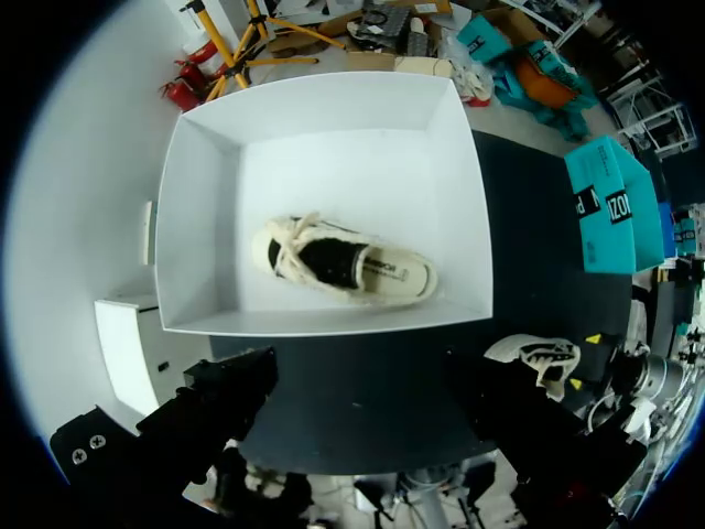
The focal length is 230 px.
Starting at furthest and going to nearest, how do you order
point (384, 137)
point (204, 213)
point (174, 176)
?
point (384, 137)
point (204, 213)
point (174, 176)

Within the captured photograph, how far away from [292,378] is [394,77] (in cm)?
46.4

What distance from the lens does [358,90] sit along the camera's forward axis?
0.784 ft

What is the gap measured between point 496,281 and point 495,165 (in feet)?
0.70

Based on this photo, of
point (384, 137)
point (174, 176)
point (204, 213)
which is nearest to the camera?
point (174, 176)

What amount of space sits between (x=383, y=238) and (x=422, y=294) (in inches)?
3.94

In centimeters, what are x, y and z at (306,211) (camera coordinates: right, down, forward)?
(-8.1, -9.2, 34.3)

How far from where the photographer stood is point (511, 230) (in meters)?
0.35

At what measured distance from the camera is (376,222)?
13.51 inches

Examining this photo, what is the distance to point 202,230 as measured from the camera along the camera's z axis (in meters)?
0.30

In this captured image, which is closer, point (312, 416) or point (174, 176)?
point (174, 176)

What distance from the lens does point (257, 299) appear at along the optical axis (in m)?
0.34

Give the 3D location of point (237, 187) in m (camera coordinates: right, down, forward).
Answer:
(-0.209, -0.143, 0.343)

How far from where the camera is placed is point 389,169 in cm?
34.2

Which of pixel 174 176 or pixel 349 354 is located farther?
pixel 349 354

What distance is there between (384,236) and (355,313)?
12.4 cm

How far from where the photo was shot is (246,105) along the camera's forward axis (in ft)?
0.77

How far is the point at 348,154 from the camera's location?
34.2cm

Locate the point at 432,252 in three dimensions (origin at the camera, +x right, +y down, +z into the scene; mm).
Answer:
(111, -28, 344)

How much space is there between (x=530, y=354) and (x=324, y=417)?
0.37 metres

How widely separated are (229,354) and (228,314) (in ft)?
0.30

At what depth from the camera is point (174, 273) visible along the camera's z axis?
0.24m

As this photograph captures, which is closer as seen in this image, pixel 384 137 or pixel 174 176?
pixel 174 176
